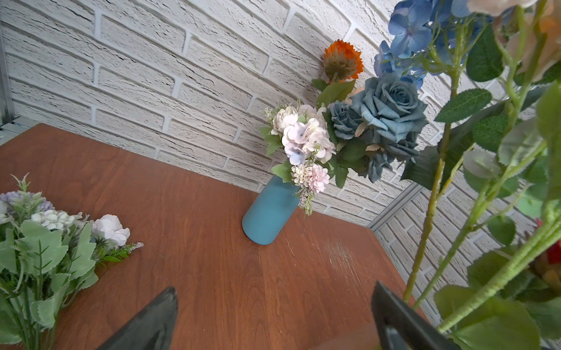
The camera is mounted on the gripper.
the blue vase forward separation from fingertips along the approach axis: 12 inches
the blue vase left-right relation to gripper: left
